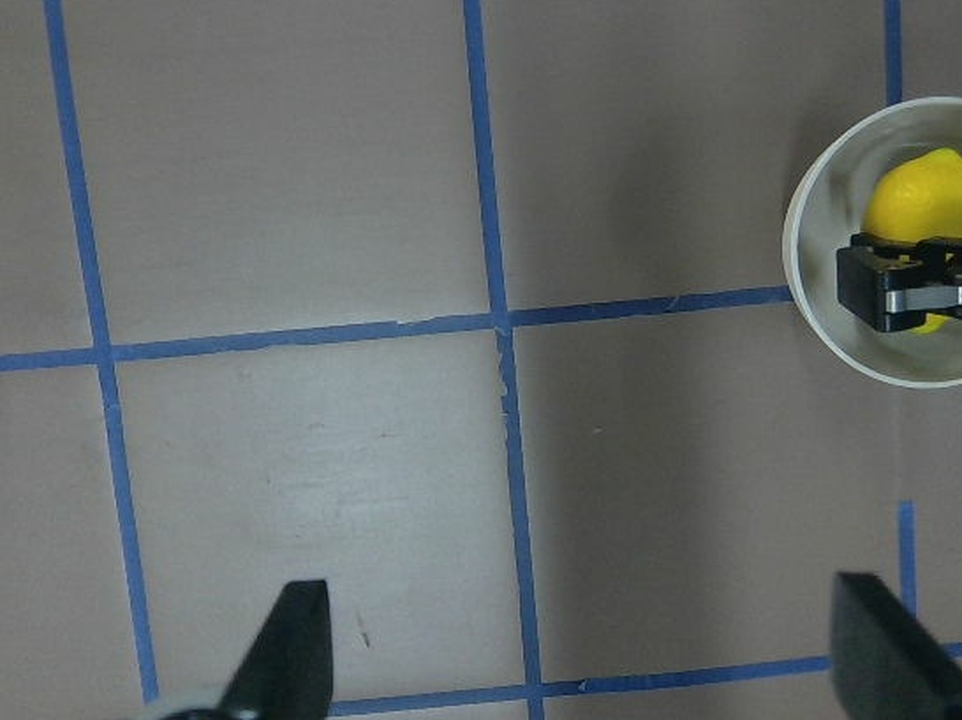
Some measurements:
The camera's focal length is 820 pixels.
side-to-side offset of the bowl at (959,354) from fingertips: Right by 0.231 metres.
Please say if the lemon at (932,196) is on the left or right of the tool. Right.
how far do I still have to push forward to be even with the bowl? 0.285 metres.
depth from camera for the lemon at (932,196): 0.416 metres.
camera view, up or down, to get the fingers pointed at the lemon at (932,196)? Up.
